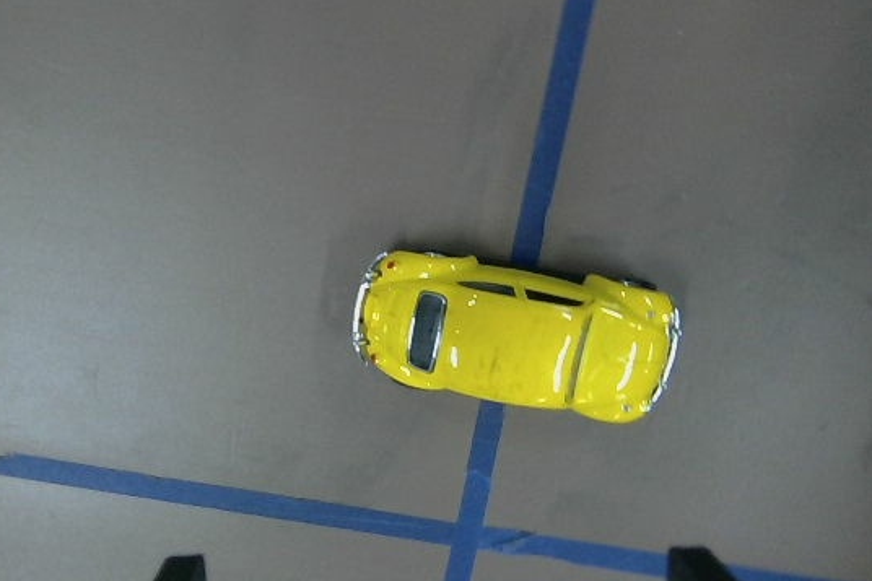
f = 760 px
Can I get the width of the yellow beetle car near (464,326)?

4.3 centimetres wide.

